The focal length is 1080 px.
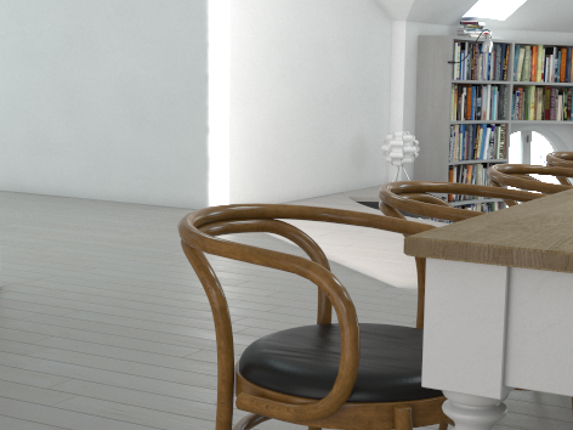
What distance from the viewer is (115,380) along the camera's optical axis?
3.54 m

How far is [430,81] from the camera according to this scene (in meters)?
9.96

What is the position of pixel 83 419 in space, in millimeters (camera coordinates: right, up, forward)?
(-583, -591, 3146)

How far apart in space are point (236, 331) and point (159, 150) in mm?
3971

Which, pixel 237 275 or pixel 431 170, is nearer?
pixel 237 275

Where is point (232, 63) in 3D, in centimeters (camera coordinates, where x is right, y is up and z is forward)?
(-37, 105, 767)

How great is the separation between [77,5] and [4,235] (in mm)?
2377

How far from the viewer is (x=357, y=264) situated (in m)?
5.74

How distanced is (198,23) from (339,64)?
5.41ft

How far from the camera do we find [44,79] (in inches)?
335

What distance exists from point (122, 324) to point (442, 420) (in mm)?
2621

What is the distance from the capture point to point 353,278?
5328 millimetres

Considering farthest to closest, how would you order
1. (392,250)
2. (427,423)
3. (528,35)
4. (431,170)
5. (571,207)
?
(528,35) > (431,170) > (392,250) > (427,423) > (571,207)

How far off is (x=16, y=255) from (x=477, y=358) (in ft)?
15.7

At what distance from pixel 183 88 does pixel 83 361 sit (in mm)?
4313

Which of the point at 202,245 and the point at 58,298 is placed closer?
the point at 202,245

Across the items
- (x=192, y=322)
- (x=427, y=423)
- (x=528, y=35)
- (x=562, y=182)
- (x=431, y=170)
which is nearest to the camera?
(x=427, y=423)

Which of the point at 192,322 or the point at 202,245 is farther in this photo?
the point at 192,322

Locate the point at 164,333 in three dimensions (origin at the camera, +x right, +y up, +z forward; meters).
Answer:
(-0.47, -0.46, 4.18)

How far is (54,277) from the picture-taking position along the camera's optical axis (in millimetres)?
5275

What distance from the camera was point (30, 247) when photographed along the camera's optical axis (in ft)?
20.2

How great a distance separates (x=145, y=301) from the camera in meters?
4.75

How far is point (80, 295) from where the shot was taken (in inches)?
192
